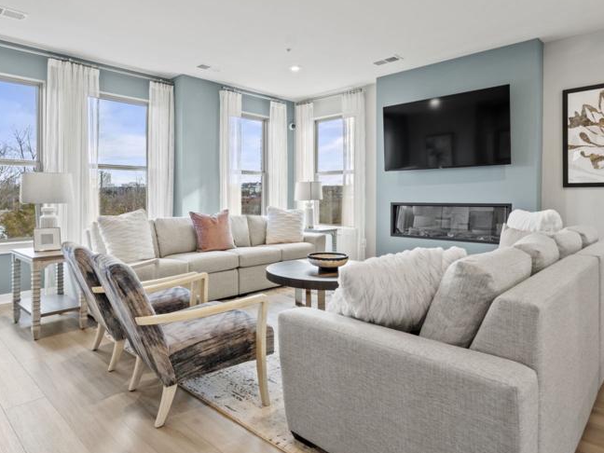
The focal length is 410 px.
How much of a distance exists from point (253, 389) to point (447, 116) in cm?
393

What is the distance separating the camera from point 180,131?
5.28 m

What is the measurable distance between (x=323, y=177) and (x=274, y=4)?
3.49 meters

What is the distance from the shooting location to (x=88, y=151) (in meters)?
4.51

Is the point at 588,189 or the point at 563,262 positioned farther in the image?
the point at 588,189

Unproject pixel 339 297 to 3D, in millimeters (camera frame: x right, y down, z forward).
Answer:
(146, 284, 1683)

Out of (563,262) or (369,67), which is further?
(369,67)

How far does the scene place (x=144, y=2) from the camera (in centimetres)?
324

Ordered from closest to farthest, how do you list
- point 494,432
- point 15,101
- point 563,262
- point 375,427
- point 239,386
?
point 494,432, point 375,427, point 563,262, point 239,386, point 15,101

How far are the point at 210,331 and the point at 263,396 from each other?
0.44 meters

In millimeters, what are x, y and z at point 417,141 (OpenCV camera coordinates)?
(1412, -1065, 5224)

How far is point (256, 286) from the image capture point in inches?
180

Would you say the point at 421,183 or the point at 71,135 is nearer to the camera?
the point at 71,135

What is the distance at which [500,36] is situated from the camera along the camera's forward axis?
4221mm

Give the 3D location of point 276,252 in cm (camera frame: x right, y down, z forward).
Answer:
(-31, 29, 479)

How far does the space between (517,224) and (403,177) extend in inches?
67.2

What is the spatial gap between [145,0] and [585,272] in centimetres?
345

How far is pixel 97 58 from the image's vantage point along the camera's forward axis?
4.53m

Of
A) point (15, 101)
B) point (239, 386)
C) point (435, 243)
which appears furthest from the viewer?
point (435, 243)

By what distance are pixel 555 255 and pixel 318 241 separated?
3552 mm

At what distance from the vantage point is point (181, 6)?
333cm

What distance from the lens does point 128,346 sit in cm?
248

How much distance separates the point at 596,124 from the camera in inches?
164
